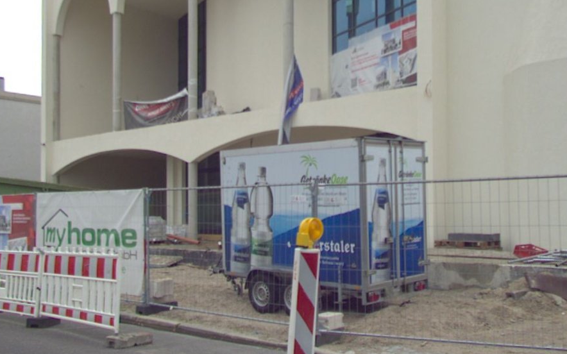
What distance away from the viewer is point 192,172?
811 inches

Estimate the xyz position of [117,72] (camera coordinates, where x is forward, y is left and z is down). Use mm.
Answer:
(23587, 6140, -3758)

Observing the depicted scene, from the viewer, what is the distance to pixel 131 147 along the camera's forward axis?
22664 millimetres

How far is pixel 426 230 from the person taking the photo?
1013 centimetres

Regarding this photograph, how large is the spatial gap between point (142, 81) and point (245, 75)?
393 inches

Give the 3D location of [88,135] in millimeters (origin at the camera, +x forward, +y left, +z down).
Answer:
(27585, 8428, -1729)

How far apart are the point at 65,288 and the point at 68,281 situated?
17 centimetres

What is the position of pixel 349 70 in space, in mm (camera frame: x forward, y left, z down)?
(18712, -1914, -2997)

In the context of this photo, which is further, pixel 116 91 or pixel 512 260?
pixel 116 91

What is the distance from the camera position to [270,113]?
1840 cm

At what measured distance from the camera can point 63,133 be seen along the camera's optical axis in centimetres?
2671

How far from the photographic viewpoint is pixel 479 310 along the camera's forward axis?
909cm

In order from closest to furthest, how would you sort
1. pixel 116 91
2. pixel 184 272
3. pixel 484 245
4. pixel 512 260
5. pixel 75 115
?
pixel 512 260, pixel 484 245, pixel 184 272, pixel 116 91, pixel 75 115

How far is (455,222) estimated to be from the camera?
15.1m

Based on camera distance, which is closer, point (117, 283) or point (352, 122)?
point (117, 283)

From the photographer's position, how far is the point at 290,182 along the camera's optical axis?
9962 millimetres

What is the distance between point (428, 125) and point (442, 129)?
517mm

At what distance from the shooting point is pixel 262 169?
408 inches

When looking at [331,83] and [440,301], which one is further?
[331,83]

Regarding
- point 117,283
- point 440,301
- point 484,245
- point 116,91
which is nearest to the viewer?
point 117,283

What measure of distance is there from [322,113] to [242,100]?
202 inches

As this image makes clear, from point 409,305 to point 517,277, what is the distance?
8.13ft

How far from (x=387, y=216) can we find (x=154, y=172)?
873 inches
